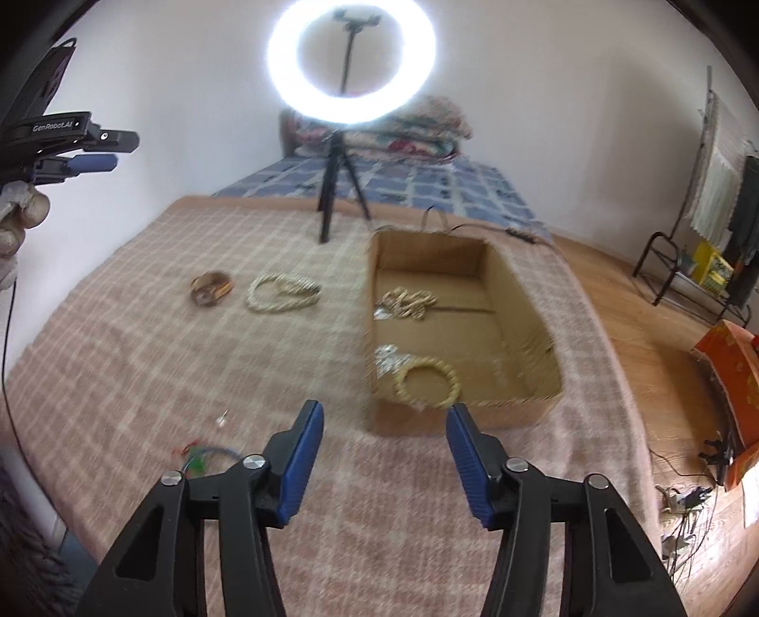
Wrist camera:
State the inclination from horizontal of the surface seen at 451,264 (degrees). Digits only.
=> 78
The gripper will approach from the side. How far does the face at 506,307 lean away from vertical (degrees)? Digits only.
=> 11
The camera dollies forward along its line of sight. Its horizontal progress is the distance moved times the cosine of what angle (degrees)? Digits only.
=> 40
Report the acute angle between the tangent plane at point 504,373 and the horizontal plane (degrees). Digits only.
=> 2
